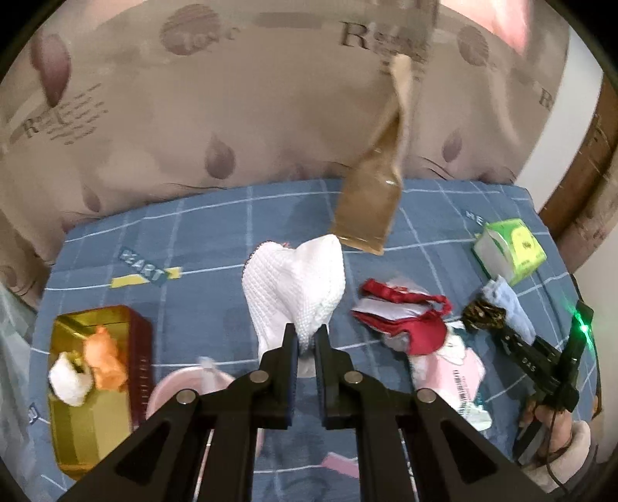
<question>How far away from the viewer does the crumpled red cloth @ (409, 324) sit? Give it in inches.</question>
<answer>7.8 inches</answer>
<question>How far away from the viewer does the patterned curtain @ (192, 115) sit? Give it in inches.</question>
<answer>10.4 inches</answer>
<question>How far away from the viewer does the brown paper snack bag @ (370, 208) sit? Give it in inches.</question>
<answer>10.4 inches</answer>
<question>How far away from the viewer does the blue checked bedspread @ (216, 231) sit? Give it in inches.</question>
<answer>13.3 inches</answer>
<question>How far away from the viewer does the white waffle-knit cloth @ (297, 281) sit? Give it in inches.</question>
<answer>4.7 inches</answer>
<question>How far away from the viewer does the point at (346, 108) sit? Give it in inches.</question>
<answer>11.8 inches</answer>
